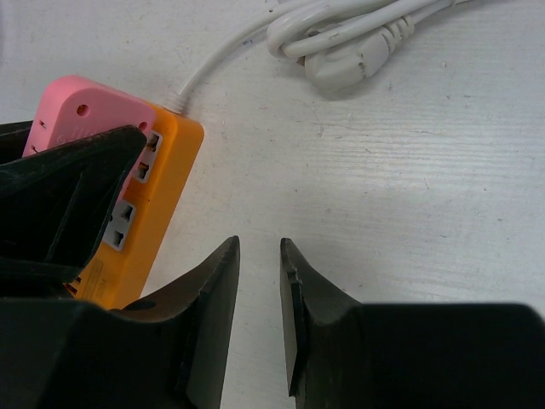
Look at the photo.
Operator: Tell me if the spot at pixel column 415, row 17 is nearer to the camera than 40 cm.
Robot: Yes
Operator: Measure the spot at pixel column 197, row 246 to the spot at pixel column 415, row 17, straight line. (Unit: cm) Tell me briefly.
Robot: Straight line: 19.0 cm.
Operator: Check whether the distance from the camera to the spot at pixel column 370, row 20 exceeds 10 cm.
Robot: Yes
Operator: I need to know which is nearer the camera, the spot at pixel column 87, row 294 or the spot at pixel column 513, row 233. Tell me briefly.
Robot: Looks like the spot at pixel column 513, row 233.
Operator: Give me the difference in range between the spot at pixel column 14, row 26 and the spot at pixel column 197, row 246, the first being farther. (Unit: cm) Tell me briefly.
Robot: About 4.5 cm further away.
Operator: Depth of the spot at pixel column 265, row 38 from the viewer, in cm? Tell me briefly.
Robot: About 21.5 cm from the camera.
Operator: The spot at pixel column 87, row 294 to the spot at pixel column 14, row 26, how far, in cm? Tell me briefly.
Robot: Best guess: 23.9 cm.
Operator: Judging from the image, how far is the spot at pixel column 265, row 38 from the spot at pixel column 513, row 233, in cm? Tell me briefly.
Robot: About 18.6 cm, straight-line.
